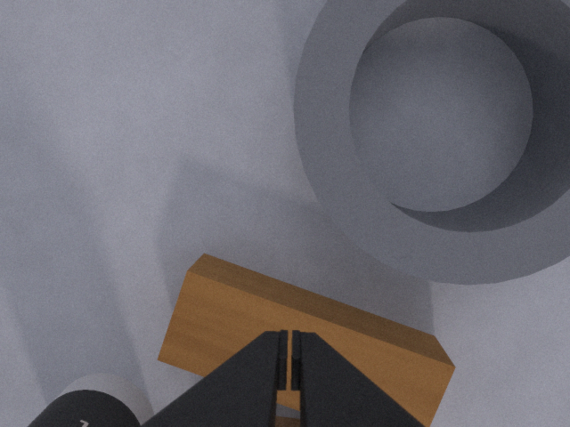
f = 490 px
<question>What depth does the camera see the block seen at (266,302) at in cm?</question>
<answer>17.8</answer>
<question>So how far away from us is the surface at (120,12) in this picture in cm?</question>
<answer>19.5</answer>
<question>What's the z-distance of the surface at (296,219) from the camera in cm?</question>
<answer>20.3</answer>
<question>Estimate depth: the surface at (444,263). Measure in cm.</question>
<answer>15.5</answer>
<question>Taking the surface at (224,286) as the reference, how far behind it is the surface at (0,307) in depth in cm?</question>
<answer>3.7</answer>
